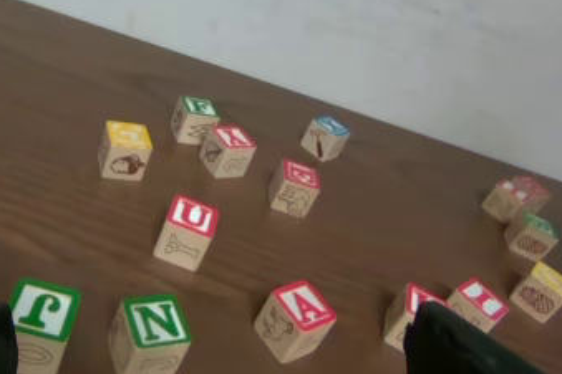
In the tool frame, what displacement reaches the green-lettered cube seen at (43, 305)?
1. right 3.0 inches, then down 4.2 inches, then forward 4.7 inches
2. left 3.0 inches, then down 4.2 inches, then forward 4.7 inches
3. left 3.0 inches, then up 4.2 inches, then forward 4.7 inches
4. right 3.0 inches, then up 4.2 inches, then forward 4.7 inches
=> 2
